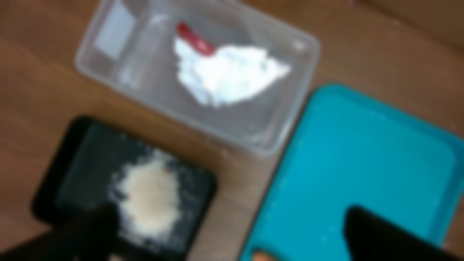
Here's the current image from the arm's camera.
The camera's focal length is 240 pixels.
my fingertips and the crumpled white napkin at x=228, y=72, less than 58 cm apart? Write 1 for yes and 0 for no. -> 1
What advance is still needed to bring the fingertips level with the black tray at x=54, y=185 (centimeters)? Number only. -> 25.2
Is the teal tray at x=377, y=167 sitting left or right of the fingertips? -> right
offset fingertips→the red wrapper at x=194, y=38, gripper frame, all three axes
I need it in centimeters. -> left 6.4, up 3.9, forward 35.2
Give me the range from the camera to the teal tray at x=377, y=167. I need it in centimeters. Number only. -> 42.1
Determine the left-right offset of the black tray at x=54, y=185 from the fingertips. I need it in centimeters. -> left 31.1
